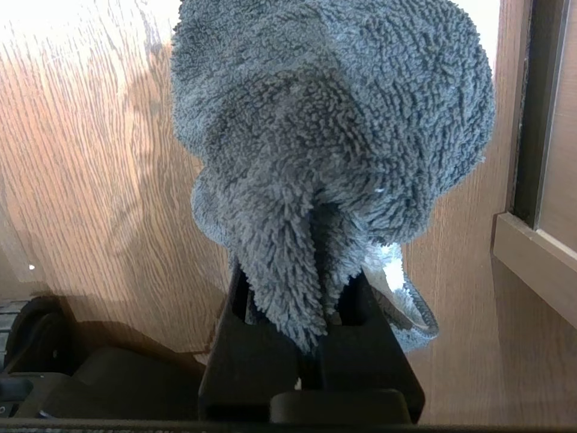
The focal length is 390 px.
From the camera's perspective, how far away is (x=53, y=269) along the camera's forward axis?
0.494 m

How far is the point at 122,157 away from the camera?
0.444 meters

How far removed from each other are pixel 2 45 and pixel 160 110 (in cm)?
17.9

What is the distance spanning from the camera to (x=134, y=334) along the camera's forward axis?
544mm

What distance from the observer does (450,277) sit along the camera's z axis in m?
0.556

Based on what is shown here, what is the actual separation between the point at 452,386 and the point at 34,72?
2.440ft

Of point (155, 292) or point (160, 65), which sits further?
point (155, 292)

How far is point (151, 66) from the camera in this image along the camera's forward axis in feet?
1.339

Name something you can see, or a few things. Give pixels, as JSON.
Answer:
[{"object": "fuzzy grey-green cloth", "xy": [329, 120]}]

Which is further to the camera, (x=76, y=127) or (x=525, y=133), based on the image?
(x=525, y=133)

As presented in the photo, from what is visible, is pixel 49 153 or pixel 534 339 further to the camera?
pixel 534 339

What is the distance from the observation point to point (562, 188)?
0.408m

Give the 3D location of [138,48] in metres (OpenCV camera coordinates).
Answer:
(-0.162, -0.181, 0.400)

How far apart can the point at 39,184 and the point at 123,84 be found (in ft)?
0.548

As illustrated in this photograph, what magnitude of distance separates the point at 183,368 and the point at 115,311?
13.6 centimetres

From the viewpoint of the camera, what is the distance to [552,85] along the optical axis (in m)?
0.414

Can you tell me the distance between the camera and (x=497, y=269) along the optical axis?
56.3 centimetres

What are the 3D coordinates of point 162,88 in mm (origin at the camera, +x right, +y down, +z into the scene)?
(-142, -143, 419)
